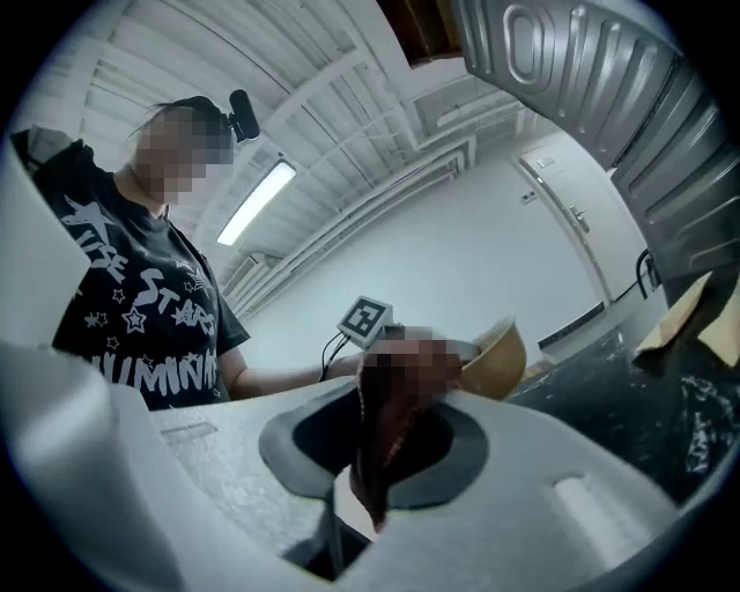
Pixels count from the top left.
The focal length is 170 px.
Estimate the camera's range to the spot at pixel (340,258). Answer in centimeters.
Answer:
255.2 centimeters
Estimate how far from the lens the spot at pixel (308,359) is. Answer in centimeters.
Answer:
258.3 centimeters
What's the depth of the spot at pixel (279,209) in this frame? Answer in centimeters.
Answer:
196.3 centimeters
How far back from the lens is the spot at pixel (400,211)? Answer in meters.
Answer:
2.222 meters
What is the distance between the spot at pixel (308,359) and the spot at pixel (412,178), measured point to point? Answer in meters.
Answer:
2.943 meters
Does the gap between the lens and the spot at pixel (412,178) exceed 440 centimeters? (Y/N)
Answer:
N
